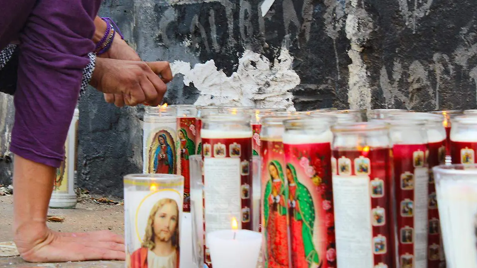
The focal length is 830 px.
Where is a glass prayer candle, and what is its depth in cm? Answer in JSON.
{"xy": [227, 172], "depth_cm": 99.2}
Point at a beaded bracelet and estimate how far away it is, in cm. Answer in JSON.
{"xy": [107, 37], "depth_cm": 134.9}
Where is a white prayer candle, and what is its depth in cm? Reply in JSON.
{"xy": [67, 171], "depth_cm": 167.4}
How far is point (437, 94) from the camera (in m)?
1.319
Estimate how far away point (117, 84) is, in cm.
123.3
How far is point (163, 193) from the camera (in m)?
0.955
